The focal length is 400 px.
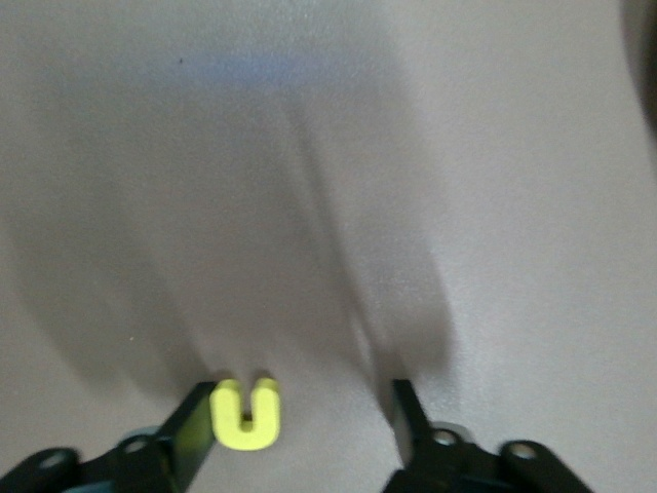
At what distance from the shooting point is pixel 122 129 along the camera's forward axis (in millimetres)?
135

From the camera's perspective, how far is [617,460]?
0.153 m

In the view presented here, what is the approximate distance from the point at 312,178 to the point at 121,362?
9.7cm

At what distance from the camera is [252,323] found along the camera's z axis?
0.473ft

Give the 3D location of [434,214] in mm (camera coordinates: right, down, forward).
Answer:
(37, -12, 140)

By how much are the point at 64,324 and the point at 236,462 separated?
82mm

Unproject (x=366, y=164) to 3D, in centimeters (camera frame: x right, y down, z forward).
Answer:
(1.3, -2.9, 13.8)

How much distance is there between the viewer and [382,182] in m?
0.139

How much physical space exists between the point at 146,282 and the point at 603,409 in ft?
0.583

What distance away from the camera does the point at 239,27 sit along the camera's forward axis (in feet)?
0.432

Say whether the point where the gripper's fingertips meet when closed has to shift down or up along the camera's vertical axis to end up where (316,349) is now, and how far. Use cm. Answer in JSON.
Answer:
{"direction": "up", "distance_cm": 2.2}

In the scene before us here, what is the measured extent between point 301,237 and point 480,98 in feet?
0.258

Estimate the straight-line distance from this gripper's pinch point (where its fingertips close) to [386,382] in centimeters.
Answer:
3.7

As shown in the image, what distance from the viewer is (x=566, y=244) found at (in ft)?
0.468

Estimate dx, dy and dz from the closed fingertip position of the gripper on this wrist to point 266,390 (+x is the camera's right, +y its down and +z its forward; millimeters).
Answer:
(-12, -9, -23)

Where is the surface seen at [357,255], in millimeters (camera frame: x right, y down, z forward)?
(10, 3, 142)

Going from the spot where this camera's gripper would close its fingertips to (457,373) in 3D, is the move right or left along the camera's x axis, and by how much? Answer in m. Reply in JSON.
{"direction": "right", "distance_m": 0.058}

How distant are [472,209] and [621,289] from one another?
64 millimetres

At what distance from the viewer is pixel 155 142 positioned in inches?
5.35

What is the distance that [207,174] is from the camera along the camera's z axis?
0.451 ft

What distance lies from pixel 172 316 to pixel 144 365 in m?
0.022

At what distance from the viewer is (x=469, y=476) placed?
0.331ft
